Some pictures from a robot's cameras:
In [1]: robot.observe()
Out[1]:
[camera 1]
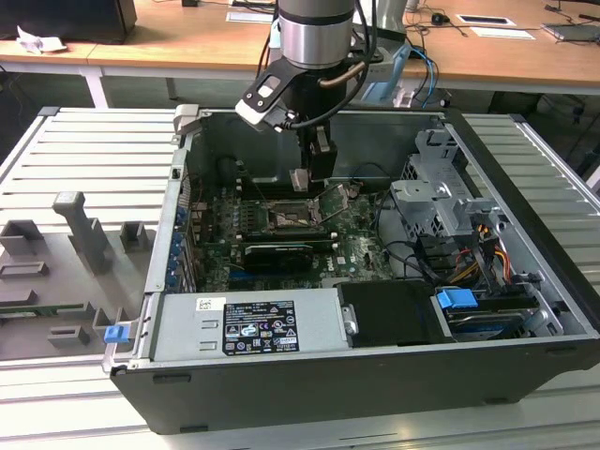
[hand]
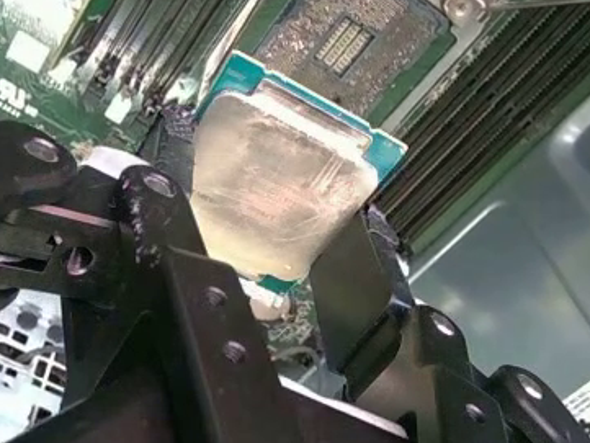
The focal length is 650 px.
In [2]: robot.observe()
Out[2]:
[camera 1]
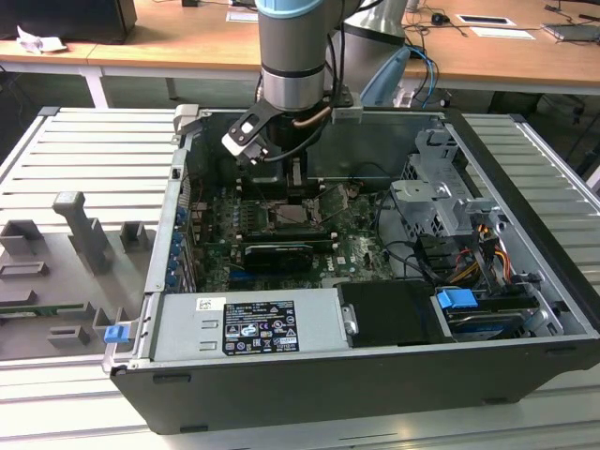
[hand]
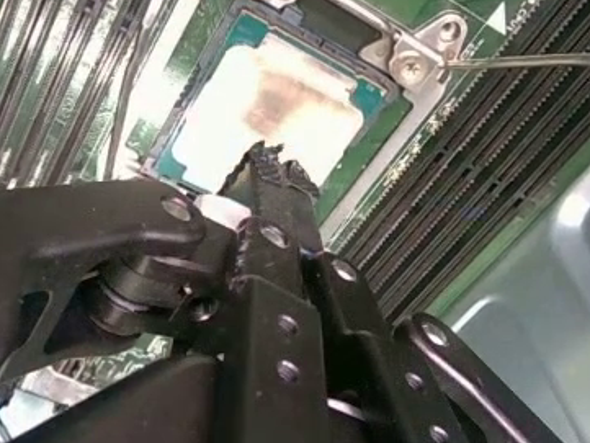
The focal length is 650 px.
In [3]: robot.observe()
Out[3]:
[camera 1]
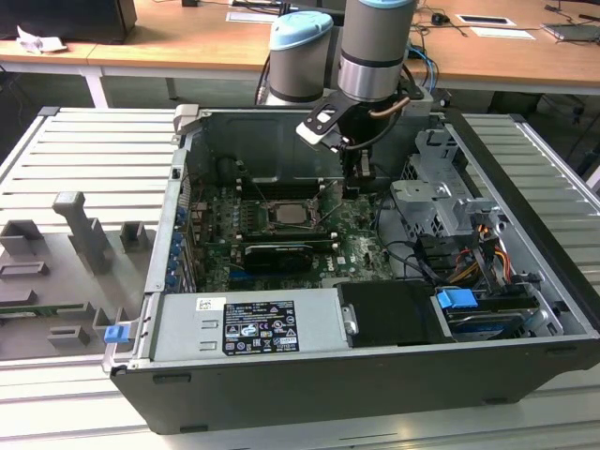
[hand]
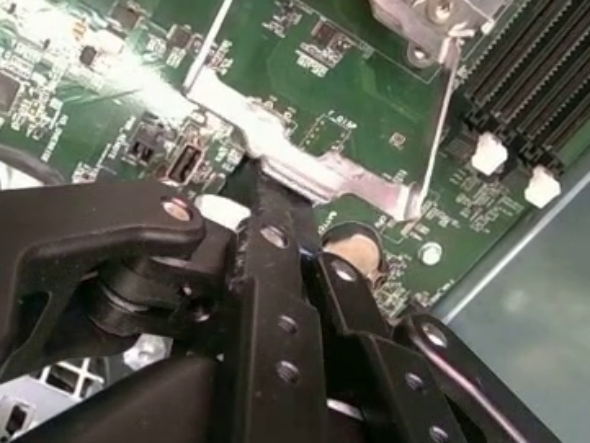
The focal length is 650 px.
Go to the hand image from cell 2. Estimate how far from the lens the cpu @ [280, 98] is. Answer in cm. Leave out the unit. 17.4
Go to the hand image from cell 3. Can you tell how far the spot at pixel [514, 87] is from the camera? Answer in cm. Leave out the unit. 19.2
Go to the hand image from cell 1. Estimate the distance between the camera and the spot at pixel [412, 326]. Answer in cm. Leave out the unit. 12.0
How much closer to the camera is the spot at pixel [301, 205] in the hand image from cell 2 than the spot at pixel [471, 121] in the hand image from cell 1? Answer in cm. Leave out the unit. 11.1
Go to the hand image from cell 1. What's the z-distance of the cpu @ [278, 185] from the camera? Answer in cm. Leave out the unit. 14.6
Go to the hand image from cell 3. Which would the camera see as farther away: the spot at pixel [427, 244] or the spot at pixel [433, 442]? spot at pixel [427, 244]
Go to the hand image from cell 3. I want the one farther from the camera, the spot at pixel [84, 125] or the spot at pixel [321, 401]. spot at pixel [84, 125]
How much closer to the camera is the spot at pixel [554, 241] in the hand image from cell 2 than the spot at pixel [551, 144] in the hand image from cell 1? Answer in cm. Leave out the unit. 6.3
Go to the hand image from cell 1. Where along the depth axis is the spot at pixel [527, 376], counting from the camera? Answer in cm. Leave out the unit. 11.9
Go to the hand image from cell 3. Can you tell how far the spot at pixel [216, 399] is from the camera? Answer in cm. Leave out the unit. 7.9
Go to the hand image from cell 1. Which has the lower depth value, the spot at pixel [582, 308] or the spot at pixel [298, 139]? spot at pixel [298, 139]
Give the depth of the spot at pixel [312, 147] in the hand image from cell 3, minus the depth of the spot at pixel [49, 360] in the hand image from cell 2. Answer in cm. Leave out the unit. 10.5
